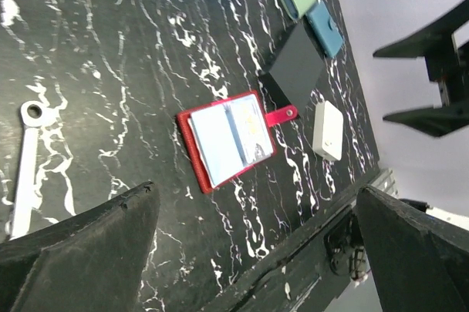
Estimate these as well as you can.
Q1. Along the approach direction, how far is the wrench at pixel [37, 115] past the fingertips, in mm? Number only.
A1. 125

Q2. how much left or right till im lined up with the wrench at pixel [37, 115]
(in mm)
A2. 193 left

